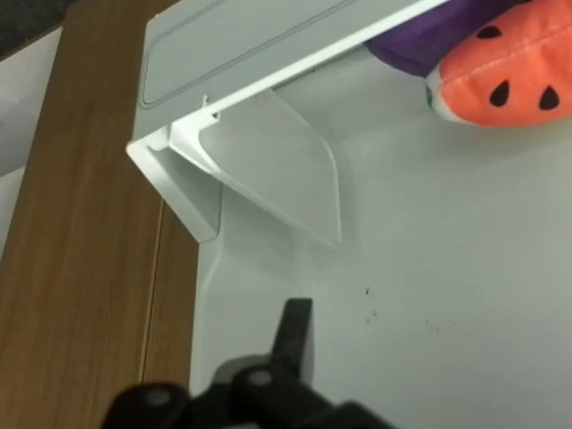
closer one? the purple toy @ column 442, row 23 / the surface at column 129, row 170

the purple toy @ column 442, row 23

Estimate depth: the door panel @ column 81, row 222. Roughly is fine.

0.99 m

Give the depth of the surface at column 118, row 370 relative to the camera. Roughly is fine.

0.75 m

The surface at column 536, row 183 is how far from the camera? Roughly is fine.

0.33 m

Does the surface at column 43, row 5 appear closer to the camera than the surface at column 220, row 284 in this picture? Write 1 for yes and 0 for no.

0

